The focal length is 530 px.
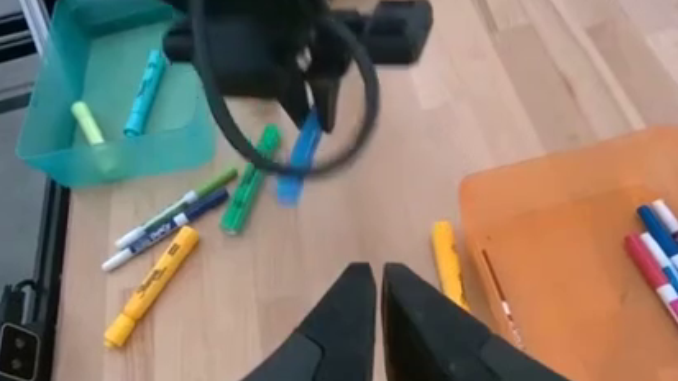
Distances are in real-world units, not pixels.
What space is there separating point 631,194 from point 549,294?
4.47 inches

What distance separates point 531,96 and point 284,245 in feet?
0.920

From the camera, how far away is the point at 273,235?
0.495 meters

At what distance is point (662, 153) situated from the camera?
0.424 meters

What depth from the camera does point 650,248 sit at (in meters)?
0.417

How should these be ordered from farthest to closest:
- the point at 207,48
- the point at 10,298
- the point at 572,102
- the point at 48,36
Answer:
the point at 48,36 → the point at 572,102 → the point at 10,298 → the point at 207,48

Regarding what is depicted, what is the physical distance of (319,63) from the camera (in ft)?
1.154

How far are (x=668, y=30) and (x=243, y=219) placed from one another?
0.463 m

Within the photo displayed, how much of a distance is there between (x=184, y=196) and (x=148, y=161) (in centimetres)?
5.0

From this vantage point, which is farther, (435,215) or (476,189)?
(435,215)

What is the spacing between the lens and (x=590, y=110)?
0.511 metres

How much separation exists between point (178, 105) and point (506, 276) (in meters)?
0.395

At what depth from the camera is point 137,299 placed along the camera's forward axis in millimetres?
466

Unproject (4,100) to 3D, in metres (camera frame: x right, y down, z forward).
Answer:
(-1.260, -0.335, 2.004)

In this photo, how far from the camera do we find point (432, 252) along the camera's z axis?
46.0cm

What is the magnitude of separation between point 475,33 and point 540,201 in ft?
0.766

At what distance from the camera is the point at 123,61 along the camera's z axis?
66.4 centimetres

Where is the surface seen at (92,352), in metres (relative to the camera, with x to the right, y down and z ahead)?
(-0.217, 0.143, 0.463)

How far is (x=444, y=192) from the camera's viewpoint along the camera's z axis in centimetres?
49.0

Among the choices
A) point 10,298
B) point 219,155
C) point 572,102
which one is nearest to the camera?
point 10,298

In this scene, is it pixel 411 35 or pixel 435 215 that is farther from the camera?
pixel 435 215

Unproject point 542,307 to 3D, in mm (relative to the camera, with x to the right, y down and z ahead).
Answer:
(159, 92, 417)

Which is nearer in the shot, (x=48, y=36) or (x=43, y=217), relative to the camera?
(x=43, y=217)
